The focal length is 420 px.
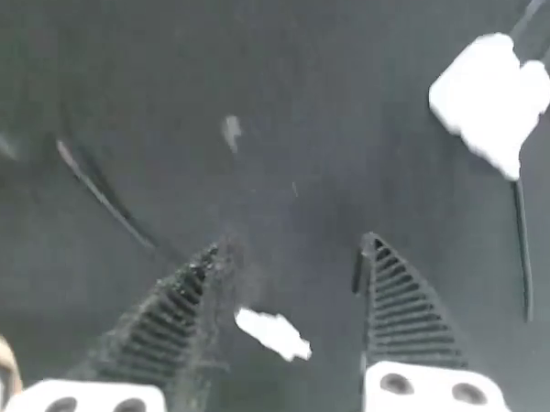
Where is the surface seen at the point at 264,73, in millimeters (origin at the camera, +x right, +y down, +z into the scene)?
(-5, -67, 211)

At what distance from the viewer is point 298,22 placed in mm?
210

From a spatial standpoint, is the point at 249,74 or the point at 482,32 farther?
the point at 482,32

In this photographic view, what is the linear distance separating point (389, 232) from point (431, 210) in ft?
0.104

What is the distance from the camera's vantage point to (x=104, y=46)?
0.610ft

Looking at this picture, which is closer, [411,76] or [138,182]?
[138,182]

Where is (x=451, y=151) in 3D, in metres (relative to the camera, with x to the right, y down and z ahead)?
(0.109, -0.034, 0.258)

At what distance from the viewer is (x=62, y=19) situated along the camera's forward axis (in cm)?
17.8

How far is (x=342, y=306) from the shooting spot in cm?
26.2

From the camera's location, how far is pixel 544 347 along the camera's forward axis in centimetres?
33.4

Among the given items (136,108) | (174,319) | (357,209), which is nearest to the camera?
(174,319)

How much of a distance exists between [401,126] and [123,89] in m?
0.153

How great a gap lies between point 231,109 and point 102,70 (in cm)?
6.2

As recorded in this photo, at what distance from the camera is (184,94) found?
7.93 inches

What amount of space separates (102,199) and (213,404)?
0.457 ft

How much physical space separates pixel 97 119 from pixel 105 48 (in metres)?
0.032

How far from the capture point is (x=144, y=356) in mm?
86

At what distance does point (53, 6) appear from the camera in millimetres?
176

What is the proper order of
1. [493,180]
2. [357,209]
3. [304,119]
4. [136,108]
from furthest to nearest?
[493,180] → [357,209] → [304,119] → [136,108]

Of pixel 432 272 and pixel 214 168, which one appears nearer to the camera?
pixel 214 168

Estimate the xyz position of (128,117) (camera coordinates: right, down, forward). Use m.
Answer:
(-0.069, -0.042, 0.196)

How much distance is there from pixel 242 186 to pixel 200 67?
6.3cm

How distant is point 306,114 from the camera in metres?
0.223
